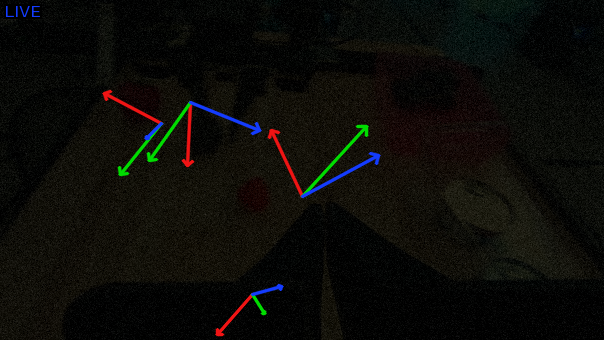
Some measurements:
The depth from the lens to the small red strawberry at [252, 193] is 39 cm.
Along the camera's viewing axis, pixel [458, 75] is 64 cm out.
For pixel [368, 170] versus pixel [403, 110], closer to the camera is pixel [368, 170].
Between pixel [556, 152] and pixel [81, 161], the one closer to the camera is pixel [81, 161].
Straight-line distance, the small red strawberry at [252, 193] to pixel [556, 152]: 239 cm.
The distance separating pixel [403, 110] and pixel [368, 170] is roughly 19 cm.
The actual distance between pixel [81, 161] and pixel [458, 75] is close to 69 cm.
